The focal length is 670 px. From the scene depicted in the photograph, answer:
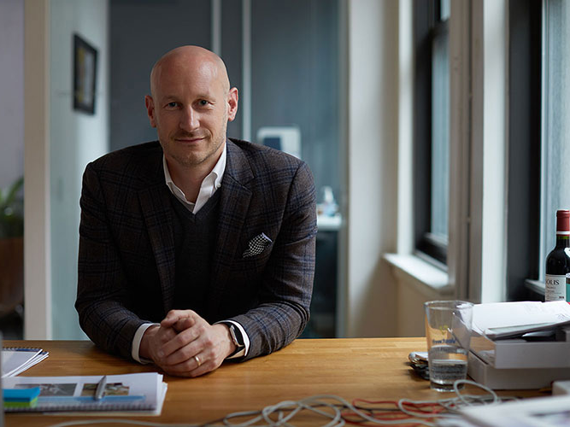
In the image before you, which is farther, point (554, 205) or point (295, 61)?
point (295, 61)

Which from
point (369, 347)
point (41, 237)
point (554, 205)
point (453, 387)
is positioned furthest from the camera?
point (41, 237)

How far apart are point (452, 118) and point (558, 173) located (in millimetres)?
513

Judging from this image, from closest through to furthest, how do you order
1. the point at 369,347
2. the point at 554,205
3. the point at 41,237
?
1. the point at 369,347
2. the point at 554,205
3. the point at 41,237

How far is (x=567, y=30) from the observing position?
200 cm

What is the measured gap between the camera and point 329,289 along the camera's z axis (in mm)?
3917

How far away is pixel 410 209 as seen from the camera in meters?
3.41

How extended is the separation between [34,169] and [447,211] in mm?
2003

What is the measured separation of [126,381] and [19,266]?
248 cm

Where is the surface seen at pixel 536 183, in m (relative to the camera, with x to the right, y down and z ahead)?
(0.82, -0.10, 2.19)

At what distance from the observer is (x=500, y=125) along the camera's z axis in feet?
7.19

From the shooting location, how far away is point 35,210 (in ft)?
10.7

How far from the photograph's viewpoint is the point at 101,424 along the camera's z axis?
1.03 metres

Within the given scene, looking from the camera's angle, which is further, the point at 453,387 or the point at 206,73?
the point at 206,73

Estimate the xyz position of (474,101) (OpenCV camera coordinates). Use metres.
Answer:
(0.64, -0.38, 2.27)

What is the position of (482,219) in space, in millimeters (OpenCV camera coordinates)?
(653, 18, 2216)

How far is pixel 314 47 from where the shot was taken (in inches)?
150

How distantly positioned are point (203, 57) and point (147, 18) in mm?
2232

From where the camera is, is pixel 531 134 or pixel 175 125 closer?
pixel 175 125

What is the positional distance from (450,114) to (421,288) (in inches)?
30.0

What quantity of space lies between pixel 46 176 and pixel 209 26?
126 centimetres

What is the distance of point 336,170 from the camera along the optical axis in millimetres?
3865

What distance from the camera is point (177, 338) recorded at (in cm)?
131
